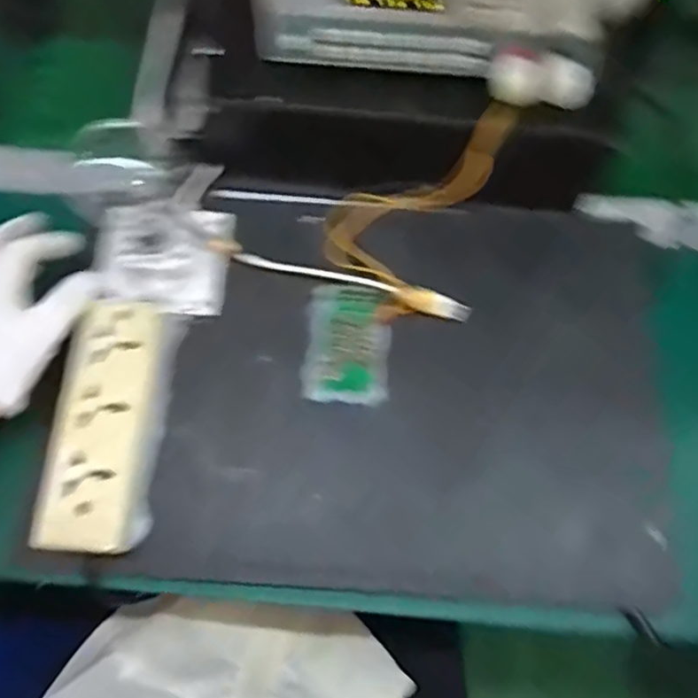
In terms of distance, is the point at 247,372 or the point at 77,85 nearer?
the point at 247,372

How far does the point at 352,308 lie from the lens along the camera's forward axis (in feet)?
1.591

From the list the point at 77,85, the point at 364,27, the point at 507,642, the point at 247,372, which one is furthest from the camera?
the point at 507,642

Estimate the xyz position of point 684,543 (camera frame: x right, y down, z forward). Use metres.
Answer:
(0.239, 0.139, 0.455)

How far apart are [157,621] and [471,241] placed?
1.360 ft

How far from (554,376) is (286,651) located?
327 millimetres

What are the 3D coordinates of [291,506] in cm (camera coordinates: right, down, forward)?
(-4.0, 11.0, 45.0)

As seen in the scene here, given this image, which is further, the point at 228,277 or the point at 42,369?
the point at 228,277

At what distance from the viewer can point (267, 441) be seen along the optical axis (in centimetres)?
45.5

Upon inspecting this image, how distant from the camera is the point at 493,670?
3.387ft

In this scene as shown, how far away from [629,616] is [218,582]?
272mm

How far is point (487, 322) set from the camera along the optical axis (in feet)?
1.884

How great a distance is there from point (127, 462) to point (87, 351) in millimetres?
83

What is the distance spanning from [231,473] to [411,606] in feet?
0.507

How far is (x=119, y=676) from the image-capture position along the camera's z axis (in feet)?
1.508

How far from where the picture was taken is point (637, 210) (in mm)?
530

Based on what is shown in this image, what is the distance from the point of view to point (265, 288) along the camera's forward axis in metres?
0.495

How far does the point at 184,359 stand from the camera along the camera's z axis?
0.476 m

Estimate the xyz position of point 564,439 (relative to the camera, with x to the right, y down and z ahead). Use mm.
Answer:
(178, 75, 531)

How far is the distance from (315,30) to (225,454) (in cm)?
28.8

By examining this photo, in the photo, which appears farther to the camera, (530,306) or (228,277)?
(530,306)

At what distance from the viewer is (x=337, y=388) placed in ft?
1.514

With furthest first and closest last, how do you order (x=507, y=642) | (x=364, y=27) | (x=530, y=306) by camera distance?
(x=507, y=642)
(x=530, y=306)
(x=364, y=27)
